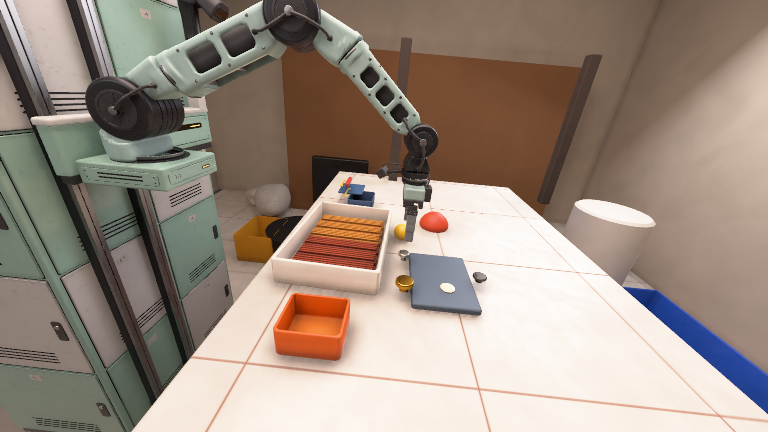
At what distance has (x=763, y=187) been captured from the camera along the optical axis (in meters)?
1.565

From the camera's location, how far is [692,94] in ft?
6.552

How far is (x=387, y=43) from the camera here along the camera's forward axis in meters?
2.569

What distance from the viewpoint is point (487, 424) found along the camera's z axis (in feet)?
1.346

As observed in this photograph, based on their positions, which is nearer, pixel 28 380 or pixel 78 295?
pixel 78 295

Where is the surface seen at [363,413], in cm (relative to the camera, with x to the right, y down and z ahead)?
(-3.1, 29.8, 41.0)

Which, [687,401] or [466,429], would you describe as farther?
[687,401]

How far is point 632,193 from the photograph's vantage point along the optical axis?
2411 mm

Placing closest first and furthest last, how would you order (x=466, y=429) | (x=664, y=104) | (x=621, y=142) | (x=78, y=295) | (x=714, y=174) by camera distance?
(x=466, y=429), (x=78, y=295), (x=714, y=174), (x=664, y=104), (x=621, y=142)

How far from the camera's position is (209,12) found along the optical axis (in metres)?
0.748

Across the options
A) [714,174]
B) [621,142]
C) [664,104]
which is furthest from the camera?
[621,142]

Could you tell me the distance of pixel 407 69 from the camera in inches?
50.72

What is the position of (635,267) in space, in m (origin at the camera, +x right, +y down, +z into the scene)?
(2.140, 0.438, 2.311)

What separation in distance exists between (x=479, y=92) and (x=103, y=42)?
2.404 meters

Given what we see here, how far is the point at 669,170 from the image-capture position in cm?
210.8

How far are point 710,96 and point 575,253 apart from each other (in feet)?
6.887

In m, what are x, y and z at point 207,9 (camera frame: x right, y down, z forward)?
(-0.484, -0.566, 0.745)

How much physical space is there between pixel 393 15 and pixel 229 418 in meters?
2.991

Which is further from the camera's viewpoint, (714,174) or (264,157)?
(264,157)

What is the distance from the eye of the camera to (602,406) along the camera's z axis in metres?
0.450

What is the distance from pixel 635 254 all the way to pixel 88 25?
8.157 ft

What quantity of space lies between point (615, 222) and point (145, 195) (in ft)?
7.152

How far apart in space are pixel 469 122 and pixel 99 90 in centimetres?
245.4
